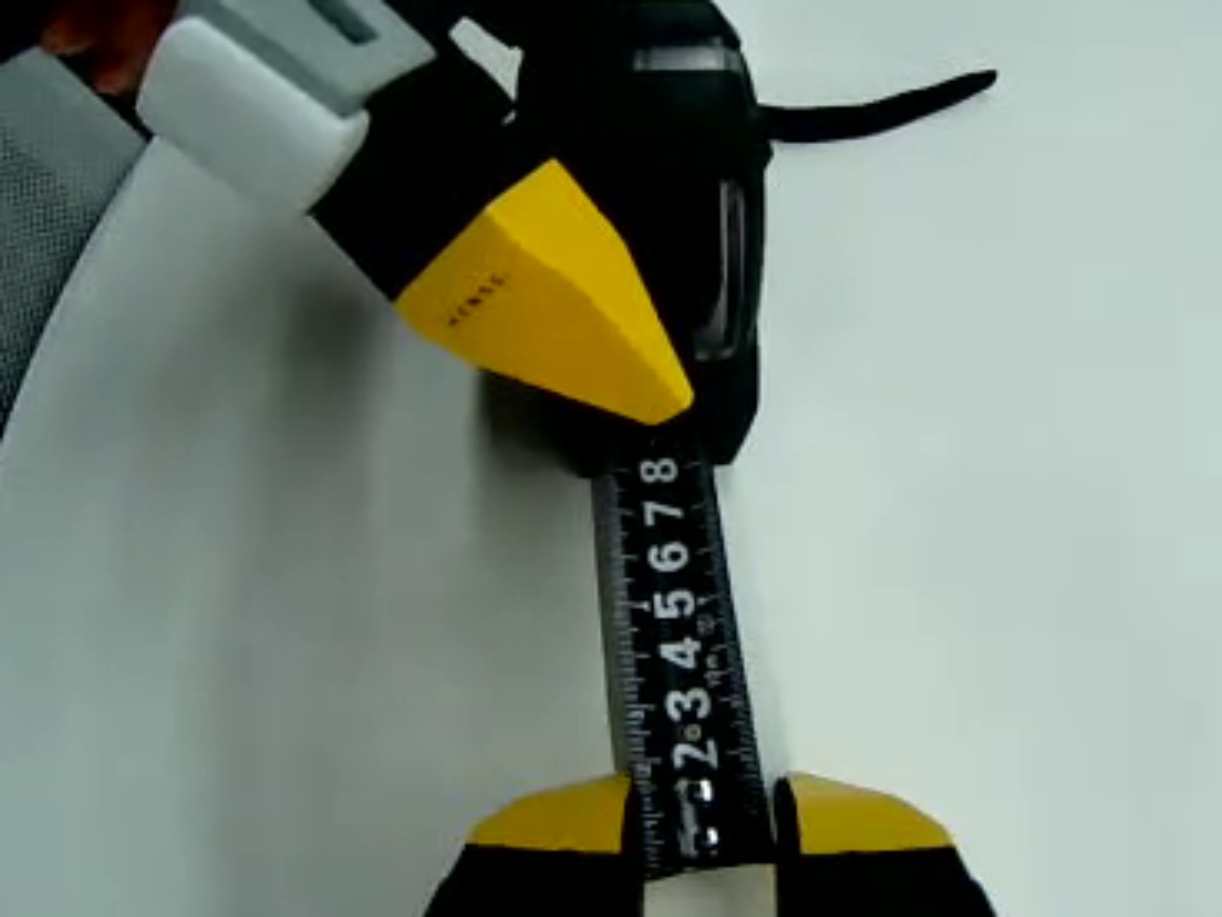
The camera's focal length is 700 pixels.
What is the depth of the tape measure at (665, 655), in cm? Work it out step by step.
Actual span ≈ 2.3 cm
Endpoints: (610, 665), (737, 644)
Apparent span = √((737 − 610)² + (665 − 644)²) = 129 px
Depth = focal length × actual span ÷ apparent span = 700 × 2.3 ÷ 129 = 12.5 cm
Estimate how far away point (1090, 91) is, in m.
0.267
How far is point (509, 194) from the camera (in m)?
0.086
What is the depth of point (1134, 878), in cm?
11.2
